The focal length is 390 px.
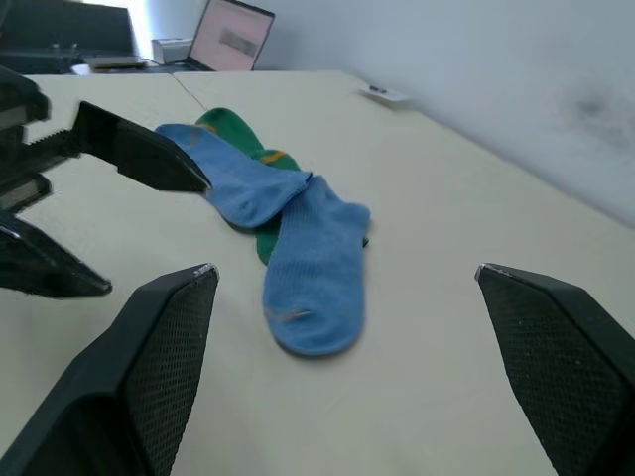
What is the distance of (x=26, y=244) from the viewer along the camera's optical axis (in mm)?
145

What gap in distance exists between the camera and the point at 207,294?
0.096 metres

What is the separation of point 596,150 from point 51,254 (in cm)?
77.8

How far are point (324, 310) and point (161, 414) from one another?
9.22 inches

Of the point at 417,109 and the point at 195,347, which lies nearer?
the point at 195,347

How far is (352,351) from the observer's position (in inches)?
11.57

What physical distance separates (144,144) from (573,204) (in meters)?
0.695

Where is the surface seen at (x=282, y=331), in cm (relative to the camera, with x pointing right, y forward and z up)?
(-2.4, 28.0, -6.9)

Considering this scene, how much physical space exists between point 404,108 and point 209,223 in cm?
61.1

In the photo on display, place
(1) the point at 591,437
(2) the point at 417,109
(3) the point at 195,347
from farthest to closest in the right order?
(2) the point at 417,109, (3) the point at 195,347, (1) the point at 591,437

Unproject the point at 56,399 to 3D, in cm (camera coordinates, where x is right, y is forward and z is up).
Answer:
(-3.8, 5.6, -2.4)

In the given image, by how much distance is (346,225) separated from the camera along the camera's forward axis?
0.404 metres

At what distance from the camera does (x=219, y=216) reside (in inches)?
15.73

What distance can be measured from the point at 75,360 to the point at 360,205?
15.23 inches

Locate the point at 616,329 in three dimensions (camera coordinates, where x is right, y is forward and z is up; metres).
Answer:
(0.051, 0.065, -0.016)

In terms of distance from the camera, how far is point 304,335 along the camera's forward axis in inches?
10.95

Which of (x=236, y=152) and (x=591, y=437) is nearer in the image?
(x=591, y=437)

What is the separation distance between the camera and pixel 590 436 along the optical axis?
2.47 inches

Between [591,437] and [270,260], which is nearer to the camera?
[591,437]

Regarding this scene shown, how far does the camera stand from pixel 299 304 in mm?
297

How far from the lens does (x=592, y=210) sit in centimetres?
64.2

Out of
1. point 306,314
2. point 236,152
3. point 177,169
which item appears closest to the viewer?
point 177,169

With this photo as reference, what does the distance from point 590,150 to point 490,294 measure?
0.717m
